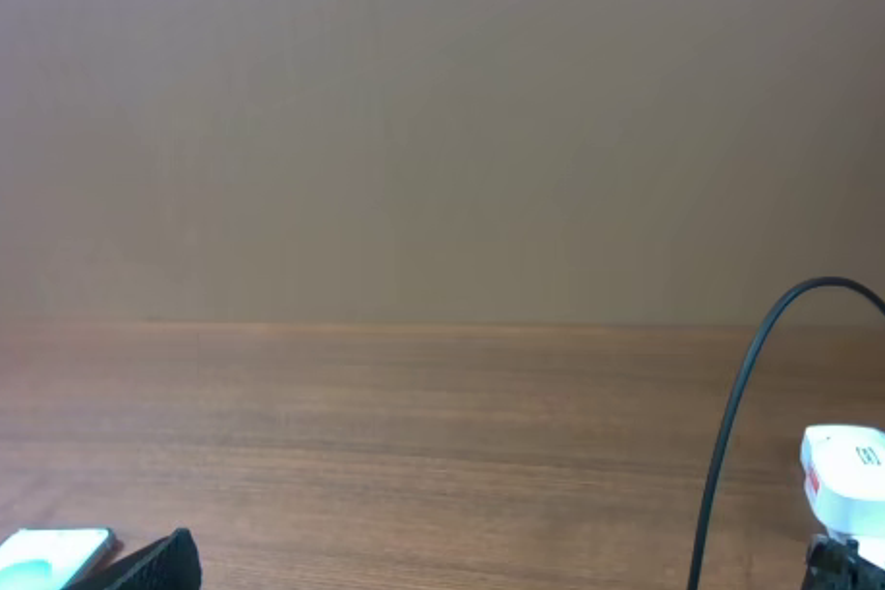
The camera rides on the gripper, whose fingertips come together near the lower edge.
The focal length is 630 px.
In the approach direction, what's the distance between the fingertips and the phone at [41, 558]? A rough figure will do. about 20 centimetres
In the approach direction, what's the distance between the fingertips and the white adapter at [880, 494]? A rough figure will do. about 18 centimetres
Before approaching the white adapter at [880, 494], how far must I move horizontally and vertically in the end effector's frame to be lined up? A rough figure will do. right by 18 centimetres, down by 12 centimetres
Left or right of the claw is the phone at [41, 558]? left
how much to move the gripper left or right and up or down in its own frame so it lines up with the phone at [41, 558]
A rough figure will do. left by 27 centimetres, down by 20 centimetres
